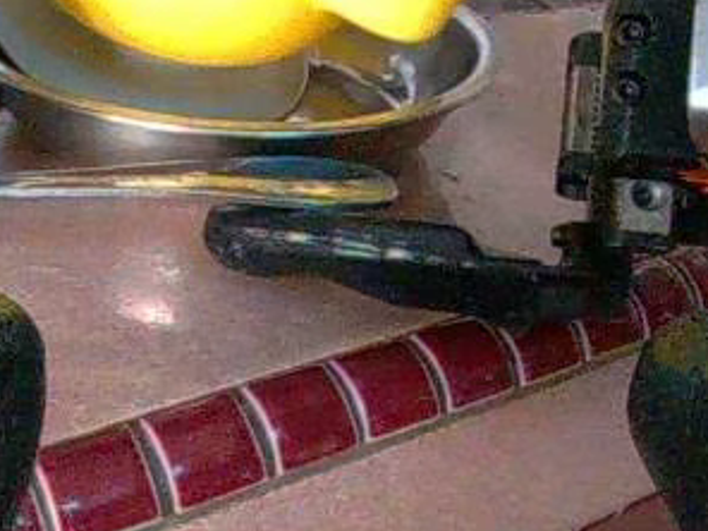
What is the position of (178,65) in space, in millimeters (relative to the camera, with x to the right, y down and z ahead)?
(-43, -49, 234)

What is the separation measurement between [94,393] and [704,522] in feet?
0.361

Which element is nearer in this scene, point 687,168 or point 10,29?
point 687,168

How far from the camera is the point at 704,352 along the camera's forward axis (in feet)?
0.308

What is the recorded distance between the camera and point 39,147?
23.5 cm

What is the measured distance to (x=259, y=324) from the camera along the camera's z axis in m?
0.193

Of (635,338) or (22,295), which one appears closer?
(22,295)

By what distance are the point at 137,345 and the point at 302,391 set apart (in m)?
0.033

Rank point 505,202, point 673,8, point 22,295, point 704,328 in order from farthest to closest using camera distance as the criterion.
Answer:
point 505,202 > point 22,295 > point 673,8 > point 704,328

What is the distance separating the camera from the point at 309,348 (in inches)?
7.43

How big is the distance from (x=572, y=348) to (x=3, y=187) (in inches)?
5.04

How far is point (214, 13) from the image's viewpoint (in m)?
0.213

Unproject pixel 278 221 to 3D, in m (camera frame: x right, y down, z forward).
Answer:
(-0.016, -0.009, 0.202)

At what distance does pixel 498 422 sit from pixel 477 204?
6.7cm

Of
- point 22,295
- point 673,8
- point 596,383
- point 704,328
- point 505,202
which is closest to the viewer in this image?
point 704,328

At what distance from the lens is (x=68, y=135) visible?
8.72 inches

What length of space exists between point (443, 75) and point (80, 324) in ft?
0.449

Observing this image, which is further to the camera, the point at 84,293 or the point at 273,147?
the point at 273,147

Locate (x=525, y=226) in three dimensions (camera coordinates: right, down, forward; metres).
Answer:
(0.041, -0.010, 0.240)

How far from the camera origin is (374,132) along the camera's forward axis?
0.226 m

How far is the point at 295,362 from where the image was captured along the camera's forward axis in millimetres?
185

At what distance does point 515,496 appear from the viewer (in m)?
0.224
